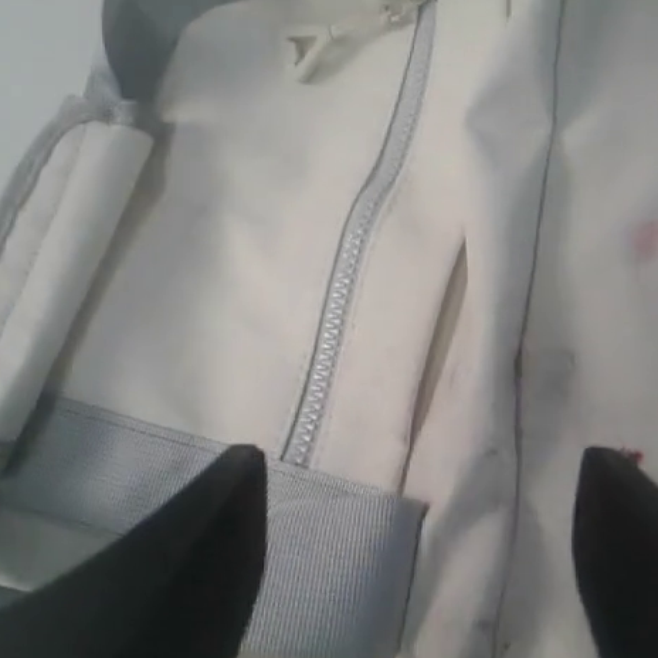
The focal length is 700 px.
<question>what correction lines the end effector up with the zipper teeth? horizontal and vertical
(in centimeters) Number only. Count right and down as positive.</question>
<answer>(-2, -2)</answer>
